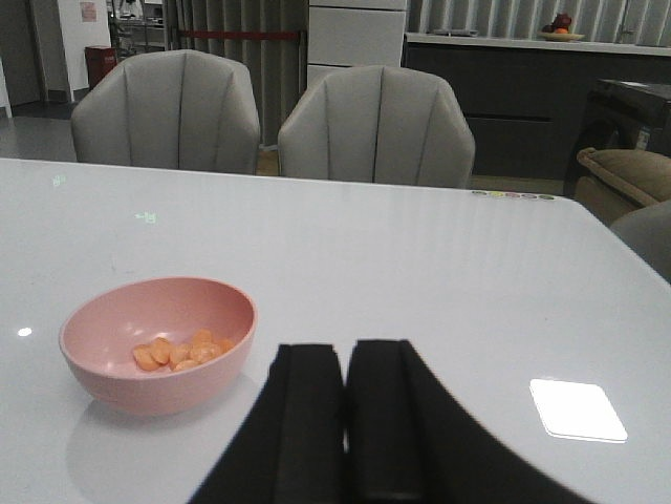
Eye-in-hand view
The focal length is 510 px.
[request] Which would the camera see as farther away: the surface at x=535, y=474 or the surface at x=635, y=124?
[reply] The surface at x=635, y=124 lies farther out.
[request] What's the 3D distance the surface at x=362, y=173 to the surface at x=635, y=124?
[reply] Around 39.1 inches, point to point.
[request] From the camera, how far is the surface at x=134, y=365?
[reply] Around 16.0 inches.
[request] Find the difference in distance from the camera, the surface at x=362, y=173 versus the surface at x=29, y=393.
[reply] Around 37.5 inches, I think.
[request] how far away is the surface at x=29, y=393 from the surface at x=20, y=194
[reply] About 19.7 inches, straight-line.
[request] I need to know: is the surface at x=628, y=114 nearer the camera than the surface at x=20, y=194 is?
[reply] No
